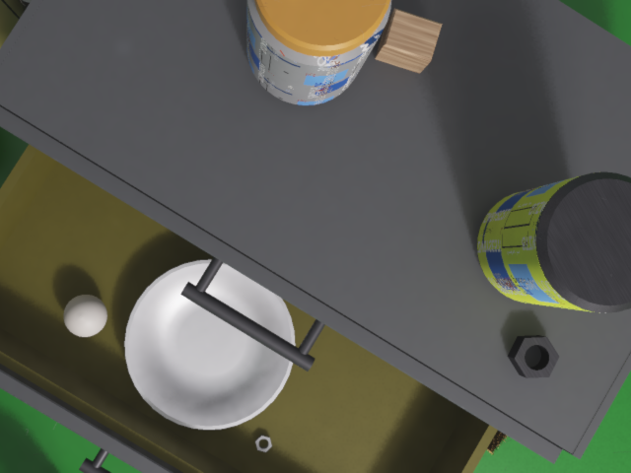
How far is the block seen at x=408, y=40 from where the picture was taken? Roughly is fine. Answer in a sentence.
It's roughly 47cm from the lens.
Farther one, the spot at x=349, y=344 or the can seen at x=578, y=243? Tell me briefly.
Farther: the spot at x=349, y=344
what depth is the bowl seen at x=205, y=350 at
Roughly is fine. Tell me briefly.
66cm from the camera.
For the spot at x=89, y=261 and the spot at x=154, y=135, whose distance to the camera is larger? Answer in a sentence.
The spot at x=89, y=261 is the more distant one.
